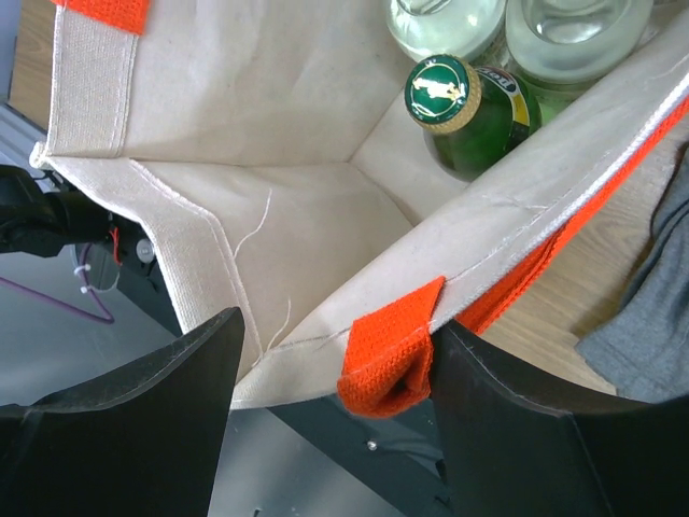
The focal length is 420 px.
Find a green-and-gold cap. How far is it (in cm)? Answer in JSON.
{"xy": [444, 86], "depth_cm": 15.8}
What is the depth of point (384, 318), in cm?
13.0
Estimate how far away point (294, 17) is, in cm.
22.3
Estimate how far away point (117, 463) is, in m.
0.068
